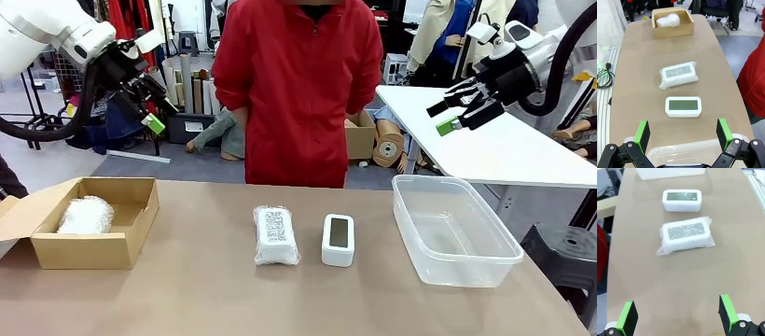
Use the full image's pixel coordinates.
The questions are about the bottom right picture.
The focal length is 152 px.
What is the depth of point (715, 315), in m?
0.41
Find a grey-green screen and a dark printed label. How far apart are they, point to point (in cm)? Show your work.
Grey-green screen: pixel (682, 196), depth ≈ 50.9 cm
Dark printed label: pixel (686, 234), depth ≈ 44.4 cm
Difference across the image ≈ 14.9 cm
Depth difference = 50.9 - 44.4 = 6.5 cm
Distance = √(difference across the image² + depth difference²) = √(14.9² + 6.5²) = 16.3 cm
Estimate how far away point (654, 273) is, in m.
0.47
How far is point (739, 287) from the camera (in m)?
0.43
